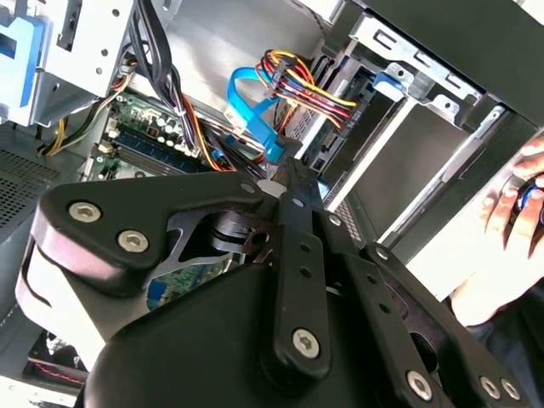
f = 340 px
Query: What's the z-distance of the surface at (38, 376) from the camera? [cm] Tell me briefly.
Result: The camera is separated from the surface at (38, 376) by 30.7 cm.
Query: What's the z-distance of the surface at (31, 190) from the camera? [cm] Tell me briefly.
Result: The camera is separated from the surface at (31, 190) by 29.2 cm.
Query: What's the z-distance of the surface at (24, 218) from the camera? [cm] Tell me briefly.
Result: The camera is separated from the surface at (24, 218) by 26.6 cm.
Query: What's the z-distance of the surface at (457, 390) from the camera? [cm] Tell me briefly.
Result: The camera is separated from the surface at (457, 390) by 8.3 cm.
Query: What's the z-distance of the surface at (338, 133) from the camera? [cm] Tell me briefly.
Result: The camera is separated from the surface at (338, 133) by 20.6 cm.
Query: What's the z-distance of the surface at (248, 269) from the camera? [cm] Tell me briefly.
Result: The camera is separated from the surface at (248, 269) by 8.9 cm.
